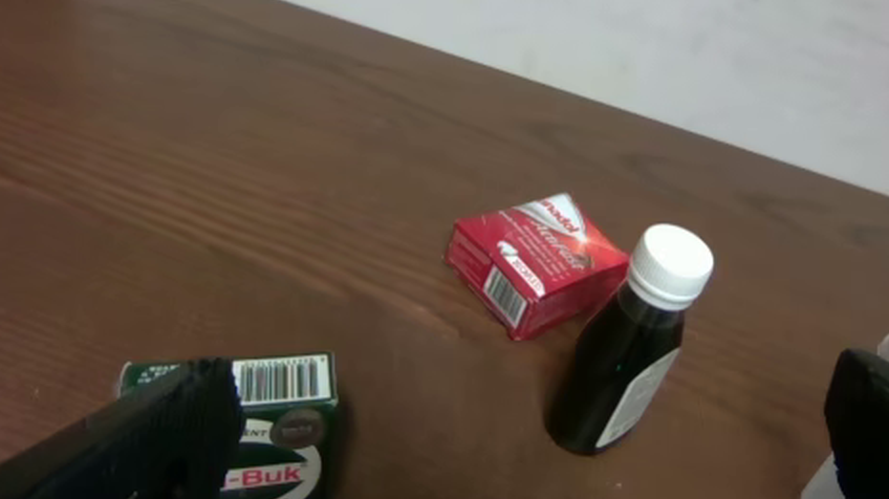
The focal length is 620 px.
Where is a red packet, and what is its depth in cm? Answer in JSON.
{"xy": [538, 262], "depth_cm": 33.3}
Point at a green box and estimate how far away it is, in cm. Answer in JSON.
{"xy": [270, 413], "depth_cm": 20.1}
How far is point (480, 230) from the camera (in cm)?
34.7
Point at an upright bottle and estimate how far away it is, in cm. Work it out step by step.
Pixel: (631, 347)
Endpoints: (592, 319), (671, 365)
Apparent size = √((671 - 592)² + (365 - 319)²) = 91 px
Real size ≈ 3.9 cm
Depth = focal length × real size / apparent size = 620 × 3.9 / 91 = 26.6 cm
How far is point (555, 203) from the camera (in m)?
0.38
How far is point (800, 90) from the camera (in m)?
0.59
